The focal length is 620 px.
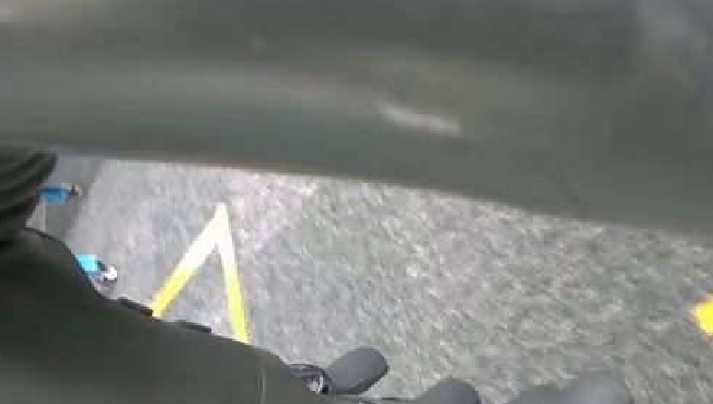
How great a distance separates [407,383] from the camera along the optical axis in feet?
1.423

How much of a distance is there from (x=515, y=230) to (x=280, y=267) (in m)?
0.306

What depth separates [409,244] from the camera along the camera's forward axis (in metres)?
0.451

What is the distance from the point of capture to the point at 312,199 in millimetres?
582

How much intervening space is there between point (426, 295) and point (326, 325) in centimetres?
13.4

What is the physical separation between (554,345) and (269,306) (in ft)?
1.167

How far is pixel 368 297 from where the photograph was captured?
0.485 metres

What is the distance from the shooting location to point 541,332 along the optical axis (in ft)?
1.104

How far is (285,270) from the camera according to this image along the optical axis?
608 mm

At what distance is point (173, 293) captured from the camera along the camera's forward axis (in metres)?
0.867

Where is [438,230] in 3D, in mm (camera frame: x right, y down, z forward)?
(57, 20, 426)

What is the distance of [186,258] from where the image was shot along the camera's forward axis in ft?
2.750

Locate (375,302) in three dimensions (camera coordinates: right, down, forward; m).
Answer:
(0.016, 0.077, 0.476)

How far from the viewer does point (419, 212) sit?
0.445m

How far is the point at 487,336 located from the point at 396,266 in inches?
4.25

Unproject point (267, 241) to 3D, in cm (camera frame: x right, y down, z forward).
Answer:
(-8.7, 4.1, 64.8)
